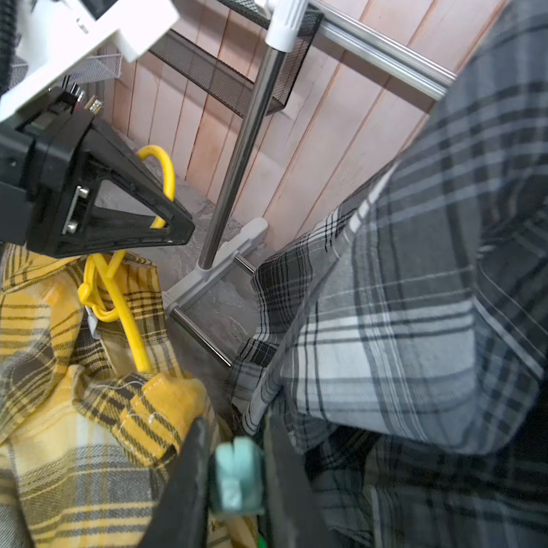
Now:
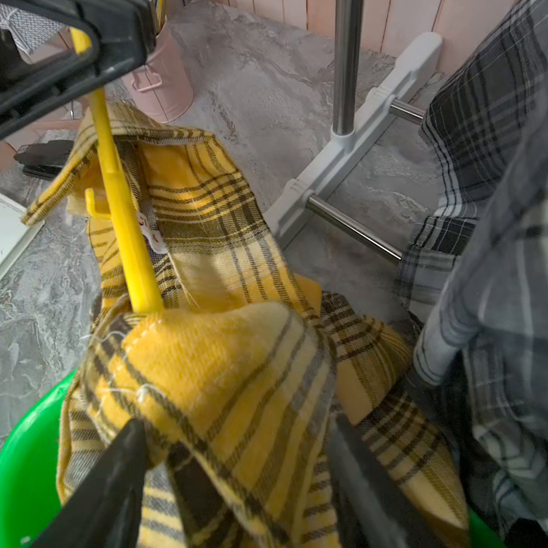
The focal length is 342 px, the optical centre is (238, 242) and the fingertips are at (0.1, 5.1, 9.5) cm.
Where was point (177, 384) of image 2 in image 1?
[172, 414]
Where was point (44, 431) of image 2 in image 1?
out of view
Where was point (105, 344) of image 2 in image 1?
[121, 390]
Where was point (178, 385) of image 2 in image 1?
[172, 414]
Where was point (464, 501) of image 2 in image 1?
[261, 536]
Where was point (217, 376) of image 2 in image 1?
[189, 412]
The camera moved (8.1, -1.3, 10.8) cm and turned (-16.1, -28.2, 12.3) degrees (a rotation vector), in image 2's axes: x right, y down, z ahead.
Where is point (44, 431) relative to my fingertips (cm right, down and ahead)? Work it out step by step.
Match in image 1: out of view, so can't triangulate
Depth by eye ≈ 27.3 cm
Right of the camera ≈ -15.5 cm
Down from the camera ≈ 14.1 cm
Offset = (right, down, depth) - fingertips = (-15.5, 14.1, 27.3) - (0.1, 5.1, 9.5) = (-15.6, 9.0, 17.8) cm
If I closed now, would that point be between the fingertips? no
